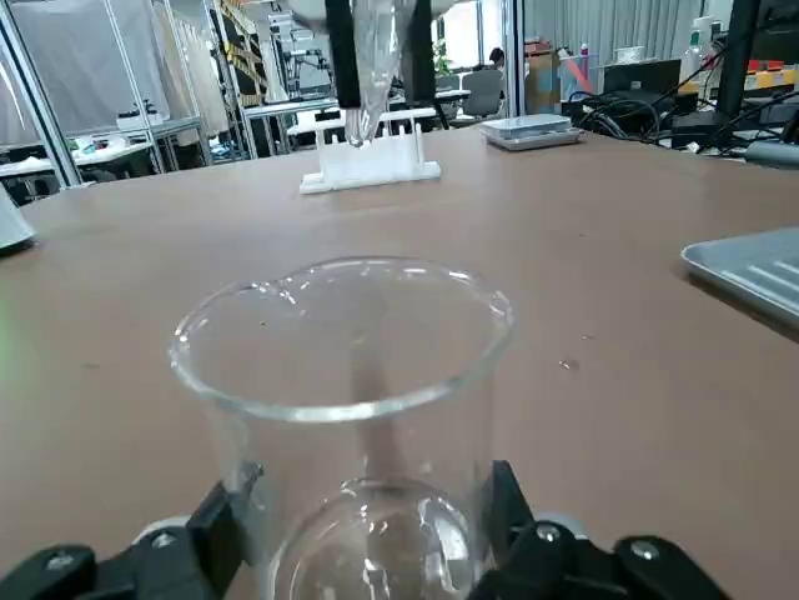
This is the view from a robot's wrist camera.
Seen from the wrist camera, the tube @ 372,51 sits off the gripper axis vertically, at 153 millimeters up.
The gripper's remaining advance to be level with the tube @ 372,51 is 64 millimeters.
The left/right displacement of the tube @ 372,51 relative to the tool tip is 4 millimeters left.
